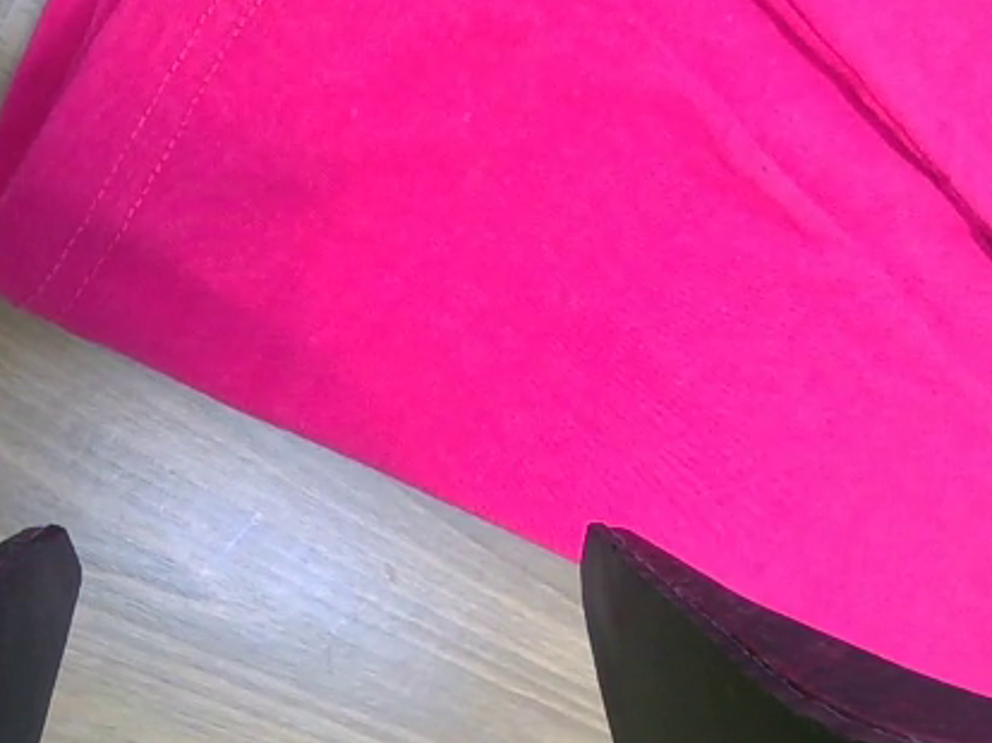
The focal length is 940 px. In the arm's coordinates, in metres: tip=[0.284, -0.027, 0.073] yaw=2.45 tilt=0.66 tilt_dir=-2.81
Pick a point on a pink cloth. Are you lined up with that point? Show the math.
Pink cloth: at (662, 195)
Going straight down, the gripper lands at: (226, 427)
Gap right in the image ≈ 0.107 m
Gap up in the image ≈ 0.046 m
Image right, in the arm's axes = (cos(yaw), sin(yaw)) = (cos(2.45), sin(2.45)) = (-0.770, 0.638)
Image up, in the arm's axes = (-sin(yaw), cos(yaw)) = (-0.638, -0.770)
Move = gap right × image right + gap up × image up = 0.107 × (-0.770, 0.638) + 0.046 × (-0.638, -0.770) = (-0.112, 0.033) m
Target = tip + move = (0.284, -0.027) + (-0.112, 0.033) = (0.172, 0.006) m
Distance to move = √((-0.112)² + 0.033²) = 0.117 m
Lined up (within 0.02 m)? 0.117 ≥ 0.02, so no
